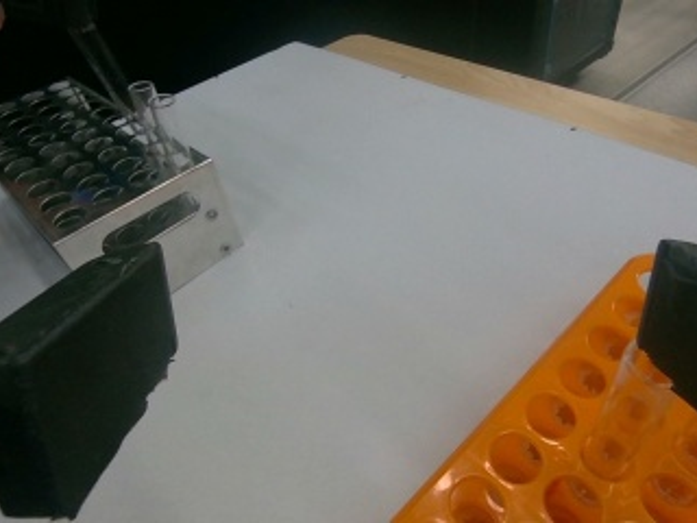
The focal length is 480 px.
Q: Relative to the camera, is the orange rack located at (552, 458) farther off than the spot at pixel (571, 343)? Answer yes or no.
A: no
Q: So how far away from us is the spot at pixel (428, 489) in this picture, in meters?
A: 0.165m
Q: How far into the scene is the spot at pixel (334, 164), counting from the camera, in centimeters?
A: 41.0cm
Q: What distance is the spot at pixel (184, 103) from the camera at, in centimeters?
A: 54.2cm
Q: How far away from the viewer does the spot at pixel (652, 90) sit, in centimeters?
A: 171.3cm
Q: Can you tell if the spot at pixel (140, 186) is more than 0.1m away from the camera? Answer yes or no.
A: yes
